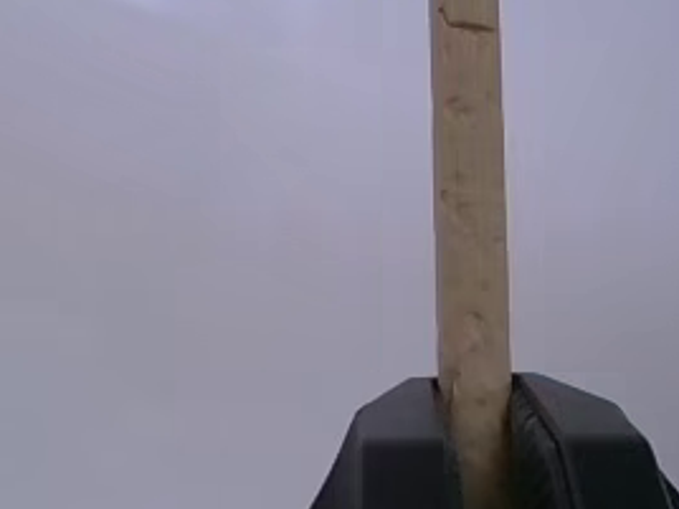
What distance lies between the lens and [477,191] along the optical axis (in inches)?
3.97

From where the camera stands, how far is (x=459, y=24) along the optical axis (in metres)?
0.106

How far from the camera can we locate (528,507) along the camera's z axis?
0.263 ft

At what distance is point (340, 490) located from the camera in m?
0.073

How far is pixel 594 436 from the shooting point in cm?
7.7

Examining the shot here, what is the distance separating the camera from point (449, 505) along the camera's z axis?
0.070m

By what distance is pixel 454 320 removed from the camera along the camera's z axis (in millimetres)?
98
